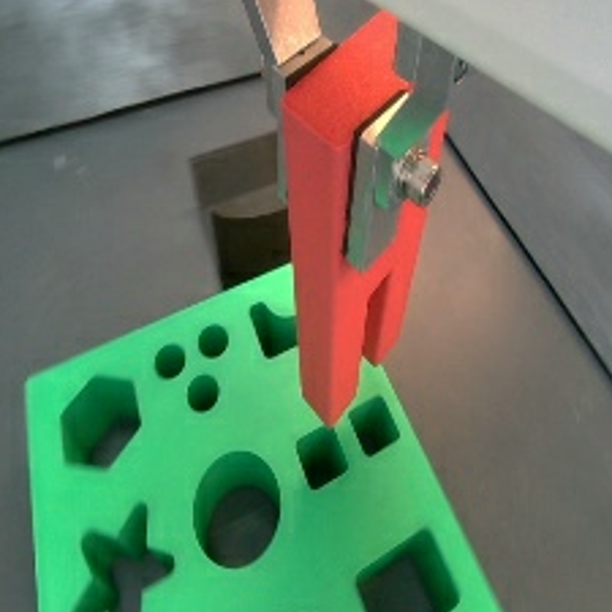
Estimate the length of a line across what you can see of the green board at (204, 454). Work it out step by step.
Physical size ≈ 24.9 cm
Edge pixels: (31, 454), (422, 454)
Size in pixels = 422 - 31 = 391 px
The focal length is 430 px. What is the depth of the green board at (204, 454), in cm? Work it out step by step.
Depth = focal length × physical size / size in pixels = 430 × 24.9 / 391 = 27.4 cm
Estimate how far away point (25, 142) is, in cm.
47.3
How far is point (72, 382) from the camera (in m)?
0.289
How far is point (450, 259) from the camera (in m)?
0.415
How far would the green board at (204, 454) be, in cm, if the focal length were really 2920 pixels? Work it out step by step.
Depth = focal length × physical size / size in pixels = 2920 × 24.9 / 391 = 186.0 cm
